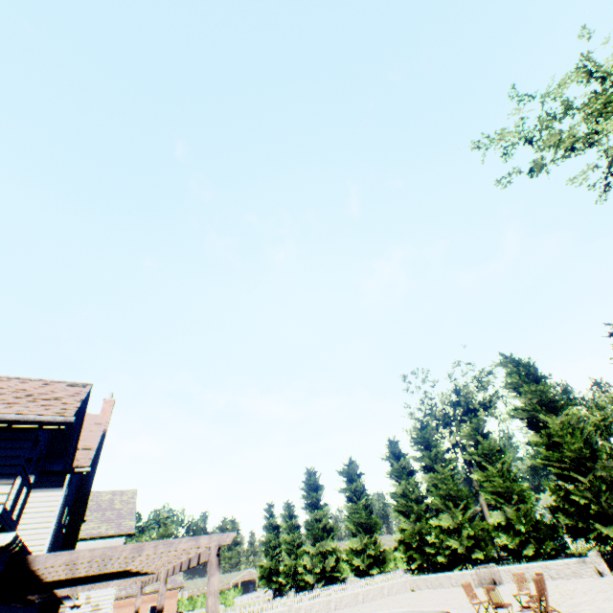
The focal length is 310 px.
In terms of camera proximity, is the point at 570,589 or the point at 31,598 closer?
the point at 31,598

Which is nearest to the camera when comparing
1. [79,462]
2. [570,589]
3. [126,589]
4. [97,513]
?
[79,462]

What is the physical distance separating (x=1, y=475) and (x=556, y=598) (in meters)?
20.5

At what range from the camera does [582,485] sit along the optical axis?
1945cm

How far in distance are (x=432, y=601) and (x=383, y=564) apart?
1440cm

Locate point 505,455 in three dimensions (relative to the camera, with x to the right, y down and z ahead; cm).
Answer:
(1549, 1161, 2389)

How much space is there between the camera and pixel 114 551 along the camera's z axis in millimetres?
4629

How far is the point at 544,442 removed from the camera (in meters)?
21.1

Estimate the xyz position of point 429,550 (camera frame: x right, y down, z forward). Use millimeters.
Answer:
(10917, 21623, 27188)

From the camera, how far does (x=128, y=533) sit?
2553 cm

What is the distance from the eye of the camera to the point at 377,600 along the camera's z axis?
23250 millimetres

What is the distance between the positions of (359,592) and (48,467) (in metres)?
25.9

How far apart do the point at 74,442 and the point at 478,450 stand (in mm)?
27379

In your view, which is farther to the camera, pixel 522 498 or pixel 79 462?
pixel 522 498

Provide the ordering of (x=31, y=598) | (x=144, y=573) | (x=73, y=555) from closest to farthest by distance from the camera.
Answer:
(x=73, y=555) → (x=144, y=573) → (x=31, y=598)

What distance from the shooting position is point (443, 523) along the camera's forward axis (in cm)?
2564

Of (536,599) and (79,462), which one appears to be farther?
(79,462)

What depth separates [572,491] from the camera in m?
18.7

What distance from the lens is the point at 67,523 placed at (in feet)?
46.8

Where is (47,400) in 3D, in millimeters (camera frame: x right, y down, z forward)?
(-5577, 2031, 6598)

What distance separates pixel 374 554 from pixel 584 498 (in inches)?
811

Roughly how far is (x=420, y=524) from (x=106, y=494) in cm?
3015

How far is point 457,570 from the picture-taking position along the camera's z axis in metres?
22.8
